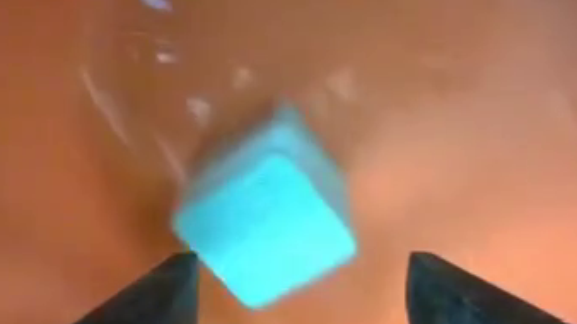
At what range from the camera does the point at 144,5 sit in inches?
5.05

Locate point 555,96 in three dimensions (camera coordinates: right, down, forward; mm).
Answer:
(67, -16, 144)

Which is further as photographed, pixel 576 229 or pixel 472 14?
pixel 576 229

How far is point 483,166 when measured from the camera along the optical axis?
0.151 m

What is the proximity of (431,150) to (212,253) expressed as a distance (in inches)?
2.53

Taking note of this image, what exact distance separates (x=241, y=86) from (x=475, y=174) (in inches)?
2.65

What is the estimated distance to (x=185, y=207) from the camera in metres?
0.122

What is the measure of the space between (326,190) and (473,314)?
0.051m

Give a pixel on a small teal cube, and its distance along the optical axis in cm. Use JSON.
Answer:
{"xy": [267, 224], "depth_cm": 12.1}

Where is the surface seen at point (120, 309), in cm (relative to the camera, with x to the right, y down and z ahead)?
(-2.4, 2.1, 7.6)

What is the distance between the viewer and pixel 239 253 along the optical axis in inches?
4.88

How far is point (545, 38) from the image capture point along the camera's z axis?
0.446 feet

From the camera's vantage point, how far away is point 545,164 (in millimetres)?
155

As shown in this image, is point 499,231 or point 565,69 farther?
point 499,231

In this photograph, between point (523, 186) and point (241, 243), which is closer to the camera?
point (241, 243)

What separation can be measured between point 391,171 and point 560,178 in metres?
0.048

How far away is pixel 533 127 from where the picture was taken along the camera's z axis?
14.7 centimetres

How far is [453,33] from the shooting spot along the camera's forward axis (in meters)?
0.134
